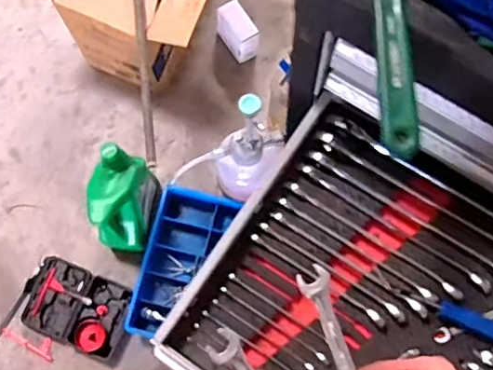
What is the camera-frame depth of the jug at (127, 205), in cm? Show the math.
Opposite edges: (116, 143), (116, 252)
Physical size parallel to the image plane ≈ 26.3 cm
Apparent size = 252 - 143 = 109 px
Focal length ≈ 580 px
Distance = focal length · physical size / apparent size = 580 · 26.3 / 109 = 139.9 cm
